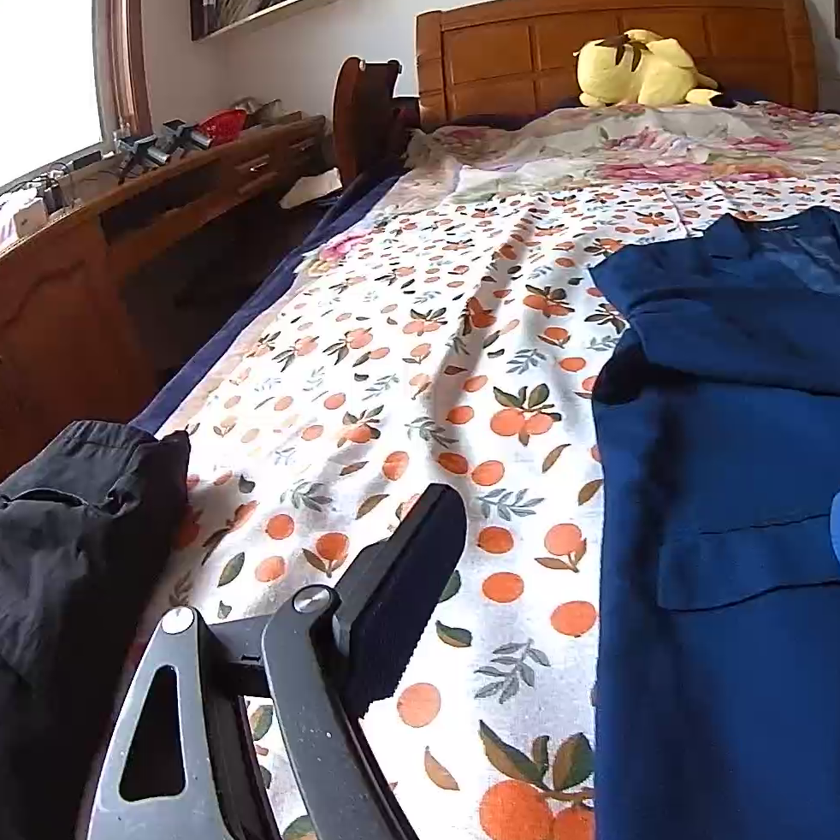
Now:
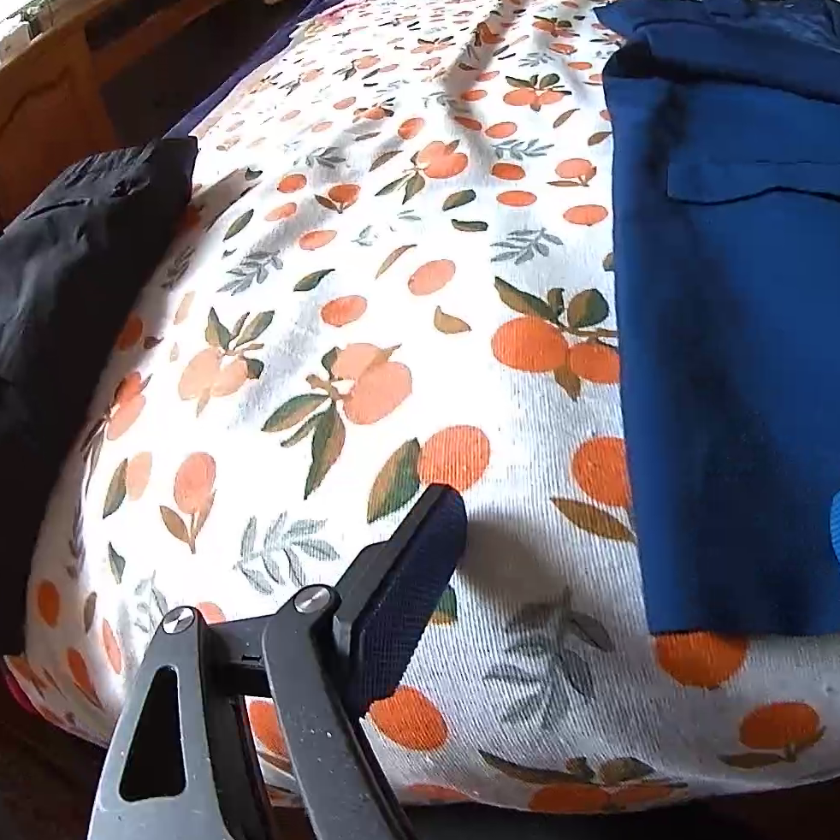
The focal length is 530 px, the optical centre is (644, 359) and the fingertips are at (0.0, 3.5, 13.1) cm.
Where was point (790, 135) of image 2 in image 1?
[795, 466]
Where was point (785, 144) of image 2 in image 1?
[788, 484]
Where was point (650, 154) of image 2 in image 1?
[639, 536]
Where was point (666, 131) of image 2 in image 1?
[658, 485]
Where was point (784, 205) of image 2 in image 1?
[782, 605]
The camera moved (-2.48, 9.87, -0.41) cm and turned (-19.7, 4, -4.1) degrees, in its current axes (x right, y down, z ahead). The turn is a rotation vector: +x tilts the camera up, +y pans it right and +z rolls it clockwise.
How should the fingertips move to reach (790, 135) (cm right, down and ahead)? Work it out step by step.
Same point in image 1: (795, 466)
Lens distortion: too large to triangulate
Depth ≈ 28.5 cm
Right of the camera ≈ 8.7 cm
Down from the camera ≈ -13.2 cm
From the fingertips = (right, down, depth) − fingertips = (8.7, -13.2, 28.5) − (0.0, 3.5, 13.1) = (8.7, -16.7, 15.4) cm
Between the fingers? no
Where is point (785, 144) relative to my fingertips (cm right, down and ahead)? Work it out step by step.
Same point in image 1: (788, 484)
Lens distortion: too large to triangulate
Depth ≈ 27.5 cm
Right of the camera ≈ 8.0 cm
Down from the camera ≈ -12.2 cm
From the fingertips = (right, down, depth) − fingertips = (8.0, -12.2, 27.5) − (0.0, 3.5, 13.1) = (8.0, -15.7, 14.4) cm
Between the fingers? no
